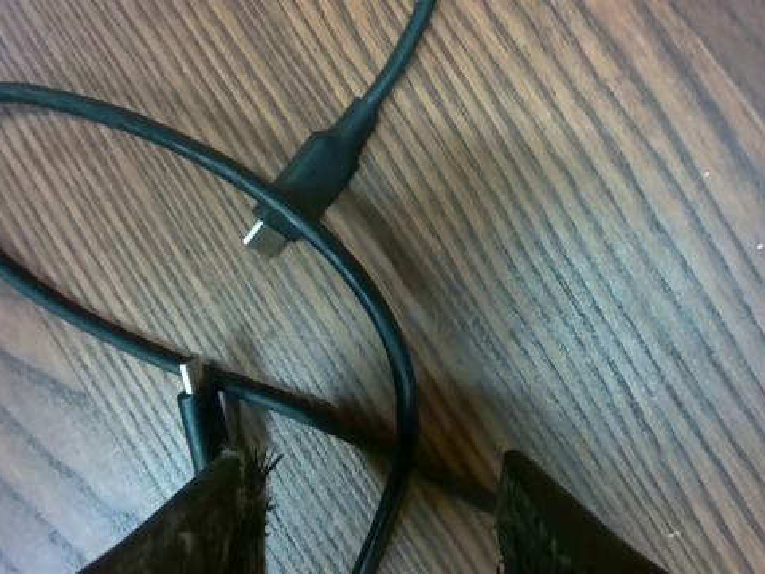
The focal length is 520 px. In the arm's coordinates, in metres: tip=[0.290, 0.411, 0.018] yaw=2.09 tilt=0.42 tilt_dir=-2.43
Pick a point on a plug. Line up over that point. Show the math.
Plug: at (316, 176)
Spot straight below the gripper: (395, 439)
Error right in the picture: about -0.018 m
Error up in the picture: about 0.059 m
Picture right, in the arm's axes = (cos(yaw), sin(yaw)) = (cos(2.09), sin(2.09)) = (-0.496, 0.868)
Picture up, in the arm's axes = (-sin(yaw), cos(yaw)) = (-0.868, -0.496)
Move = error right * picture right + error up * picture up = -0.018 * (-0.496, 0.868) + 0.059 * (-0.868, -0.496) = (-0.042, -0.045) m
Target = tip + move = (0.290, 0.411) + (-0.042, -0.045) = (0.248, 0.366) m
Length of the move = sqrt((-0.042)^2 + (-0.045)^2) = 0.062 m
Lined up before moving (within 0.02 m)? 0.062 >= 0.02, so no
